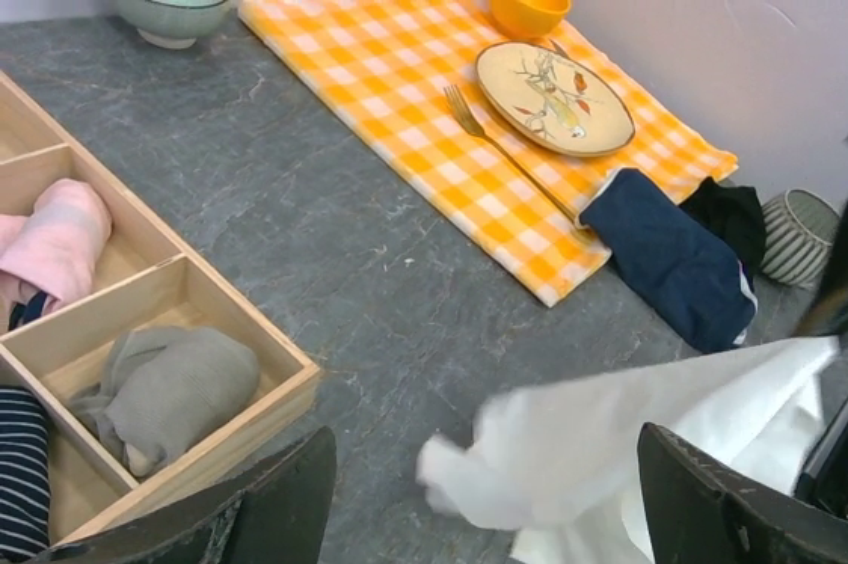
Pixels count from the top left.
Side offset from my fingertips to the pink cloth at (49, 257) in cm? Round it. left 25 cm
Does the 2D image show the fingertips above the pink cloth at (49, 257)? no
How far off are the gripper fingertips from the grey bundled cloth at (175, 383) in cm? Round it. roughly 22 cm
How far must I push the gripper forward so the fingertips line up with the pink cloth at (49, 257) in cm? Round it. roughly 18 cm
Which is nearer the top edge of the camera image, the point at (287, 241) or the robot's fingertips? the point at (287, 241)
